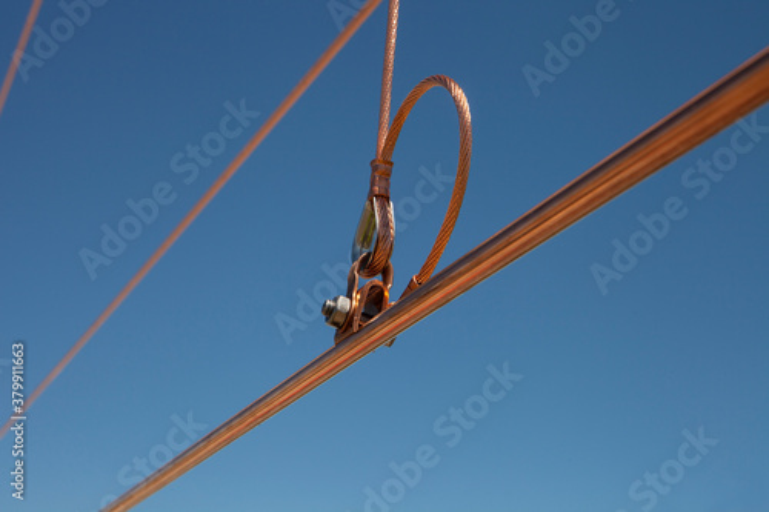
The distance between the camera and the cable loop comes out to 647 mm.
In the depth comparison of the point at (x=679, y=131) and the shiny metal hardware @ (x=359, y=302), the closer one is the point at (x=679, y=131).
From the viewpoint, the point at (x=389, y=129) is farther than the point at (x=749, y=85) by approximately 246 mm.
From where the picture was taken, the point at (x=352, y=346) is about 583 mm away.
